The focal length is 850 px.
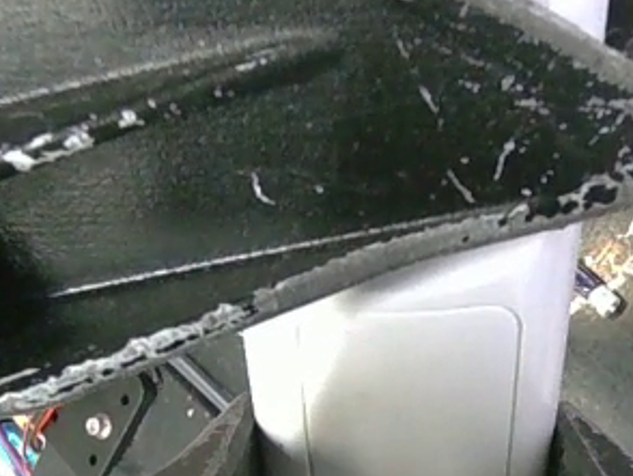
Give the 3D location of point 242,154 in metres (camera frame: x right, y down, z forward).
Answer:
(-0.007, -0.008, 0.082)

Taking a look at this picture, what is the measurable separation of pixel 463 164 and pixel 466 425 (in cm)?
4.4

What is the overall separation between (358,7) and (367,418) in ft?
0.190

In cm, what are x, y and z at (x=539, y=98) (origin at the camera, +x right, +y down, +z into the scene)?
(2.0, -1.3, 7.6)

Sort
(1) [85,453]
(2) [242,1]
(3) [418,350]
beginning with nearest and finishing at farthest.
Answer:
(2) [242,1] → (3) [418,350] → (1) [85,453]

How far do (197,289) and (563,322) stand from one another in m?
0.051

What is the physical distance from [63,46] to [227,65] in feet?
0.046

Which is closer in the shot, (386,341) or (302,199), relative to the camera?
(302,199)

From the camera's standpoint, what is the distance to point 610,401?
0.321 meters

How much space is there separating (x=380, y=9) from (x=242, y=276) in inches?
1.16

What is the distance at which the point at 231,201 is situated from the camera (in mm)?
85

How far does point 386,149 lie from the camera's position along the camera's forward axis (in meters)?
0.081

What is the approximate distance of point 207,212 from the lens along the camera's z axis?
86 mm

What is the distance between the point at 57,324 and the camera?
0.292ft

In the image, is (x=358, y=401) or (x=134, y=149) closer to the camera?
(x=134, y=149)

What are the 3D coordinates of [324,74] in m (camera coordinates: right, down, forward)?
(0.001, -0.014, 0.077)

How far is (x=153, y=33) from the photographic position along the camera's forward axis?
0.076 metres

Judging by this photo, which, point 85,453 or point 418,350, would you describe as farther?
point 85,453

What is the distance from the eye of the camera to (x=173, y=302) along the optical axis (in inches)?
3.41

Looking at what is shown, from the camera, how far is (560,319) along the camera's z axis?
0.357 feet

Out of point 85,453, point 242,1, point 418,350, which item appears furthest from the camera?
point 85,453

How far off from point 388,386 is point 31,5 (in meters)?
0.060

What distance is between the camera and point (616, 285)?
327 millimetres
